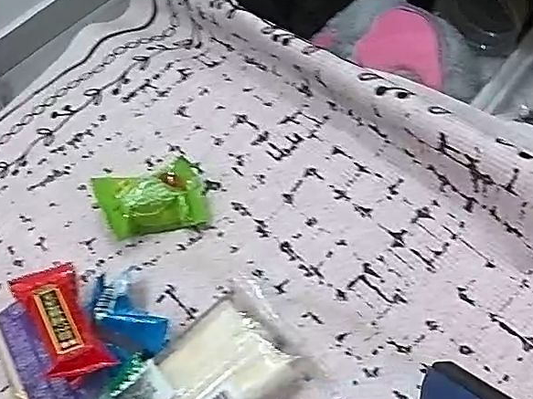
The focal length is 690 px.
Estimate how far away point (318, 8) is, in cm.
40.7
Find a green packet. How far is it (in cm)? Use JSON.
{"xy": [157, 203], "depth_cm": 36.3}
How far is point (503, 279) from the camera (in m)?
0.286
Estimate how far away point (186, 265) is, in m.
0.355
